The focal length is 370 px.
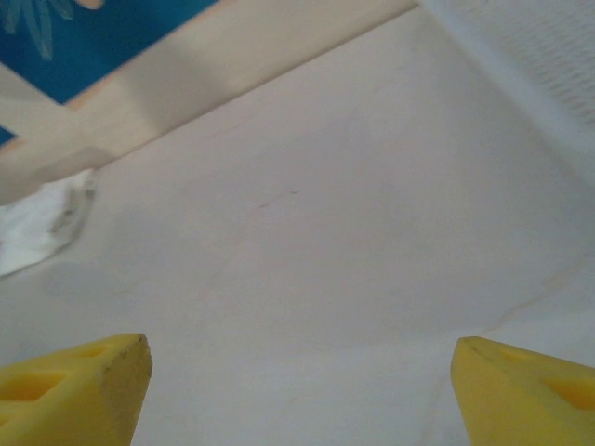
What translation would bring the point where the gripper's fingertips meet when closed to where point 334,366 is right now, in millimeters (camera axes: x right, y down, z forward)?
(29, 81, 197)

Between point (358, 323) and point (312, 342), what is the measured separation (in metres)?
0.043

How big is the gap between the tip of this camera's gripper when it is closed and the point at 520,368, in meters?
0.049

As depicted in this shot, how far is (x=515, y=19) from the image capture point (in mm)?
358

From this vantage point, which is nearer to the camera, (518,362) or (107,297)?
(518,362)

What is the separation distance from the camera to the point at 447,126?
346 mm

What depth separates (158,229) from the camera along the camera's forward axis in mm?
506

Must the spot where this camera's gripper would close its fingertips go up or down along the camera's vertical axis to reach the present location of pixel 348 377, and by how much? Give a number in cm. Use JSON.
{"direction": "down", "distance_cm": 8.6}

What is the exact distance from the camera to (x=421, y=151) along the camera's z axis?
34.8 centimetres

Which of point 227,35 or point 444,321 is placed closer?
point 444,321

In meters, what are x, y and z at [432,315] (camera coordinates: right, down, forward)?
(0.103, 0.069, 0.273)

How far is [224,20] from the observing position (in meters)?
0.470

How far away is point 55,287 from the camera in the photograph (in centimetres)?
57.3

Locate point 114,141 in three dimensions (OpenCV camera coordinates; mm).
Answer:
(-322, -145, 646)

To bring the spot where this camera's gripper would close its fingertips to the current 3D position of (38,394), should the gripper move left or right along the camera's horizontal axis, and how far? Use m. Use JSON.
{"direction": "left", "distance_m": 0.053}

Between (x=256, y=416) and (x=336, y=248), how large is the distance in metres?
0.160

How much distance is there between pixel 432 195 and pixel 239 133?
0.299m

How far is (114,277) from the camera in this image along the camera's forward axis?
503 mm

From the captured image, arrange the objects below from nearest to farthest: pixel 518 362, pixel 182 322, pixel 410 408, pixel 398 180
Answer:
pixel 518 362
pixel 410 408
pixel 398 180
pixel 182 322

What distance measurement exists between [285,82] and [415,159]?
253 mm

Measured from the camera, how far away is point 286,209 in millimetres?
401

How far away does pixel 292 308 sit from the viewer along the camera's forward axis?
33.7cm

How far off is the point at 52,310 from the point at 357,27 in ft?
1.960

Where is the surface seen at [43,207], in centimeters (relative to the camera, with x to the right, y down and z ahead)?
(-44.0, -2.7, 63.0)

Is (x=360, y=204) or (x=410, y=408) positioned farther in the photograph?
(x=360, y=204)

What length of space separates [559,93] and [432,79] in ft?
0.393

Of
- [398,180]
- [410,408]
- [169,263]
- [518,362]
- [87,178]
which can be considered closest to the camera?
[518,362]
